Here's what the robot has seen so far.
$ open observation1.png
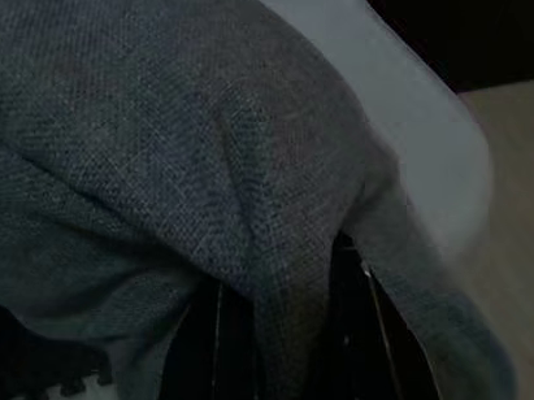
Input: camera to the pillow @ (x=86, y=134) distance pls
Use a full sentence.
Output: In this image, the depth of the pillow @ (x=86, y=134) is roughly 8.5 centimetres.
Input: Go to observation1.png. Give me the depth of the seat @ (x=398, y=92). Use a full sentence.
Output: Relative to the camera, the seat @ (x=398, y=92) sits at a depth of 56.9 centimetres.
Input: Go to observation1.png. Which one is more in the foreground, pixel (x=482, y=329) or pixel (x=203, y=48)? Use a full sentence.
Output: When pixel (x=482, y=329) and pixel (x=203, y=48) are compared by distance to the camera, the closer is pixel (x=203, y=48).
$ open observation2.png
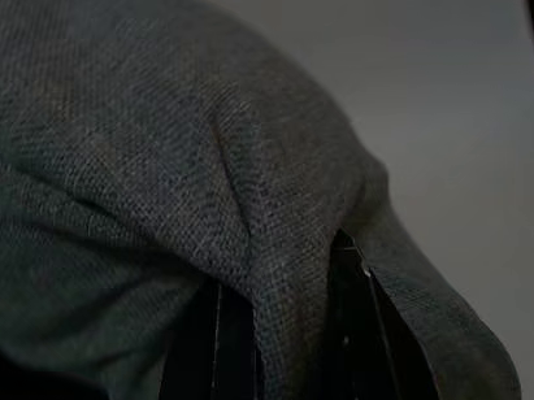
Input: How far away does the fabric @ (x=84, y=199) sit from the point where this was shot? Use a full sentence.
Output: The camera sees the fabric @ (x=84, y=199) at a depth of 8.4 centimetres.
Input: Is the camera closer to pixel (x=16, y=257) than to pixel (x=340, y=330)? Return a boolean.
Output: false
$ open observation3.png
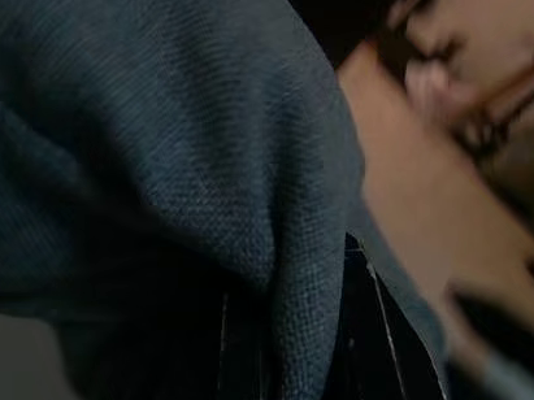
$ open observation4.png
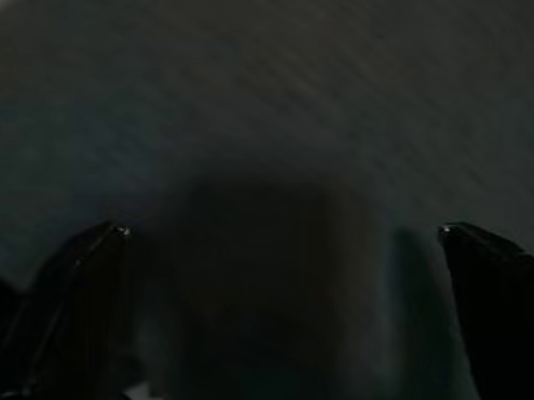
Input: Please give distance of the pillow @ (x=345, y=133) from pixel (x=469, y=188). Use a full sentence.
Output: The real-world distance between the pillow @ (x=345, y=133) and pixel (x=469, y=188) is approximately 4.1 centimetres.
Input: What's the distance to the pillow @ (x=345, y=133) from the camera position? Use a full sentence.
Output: The distance between the lens and the pillow @ (x=345, y=133) is 13.7 centimetres.
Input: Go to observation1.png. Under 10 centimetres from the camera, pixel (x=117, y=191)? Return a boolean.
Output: true
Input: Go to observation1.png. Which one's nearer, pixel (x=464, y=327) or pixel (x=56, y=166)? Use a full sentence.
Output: Comparing how far pixel (x=464, y=327) and pixel (x=56, y=166) are from the camera, the nearer is pixel (x=56, y=166).
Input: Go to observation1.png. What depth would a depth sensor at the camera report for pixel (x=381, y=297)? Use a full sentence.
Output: From where the picture was taken, pixel (x=381, y=297) is about 8.1 centimetres away.
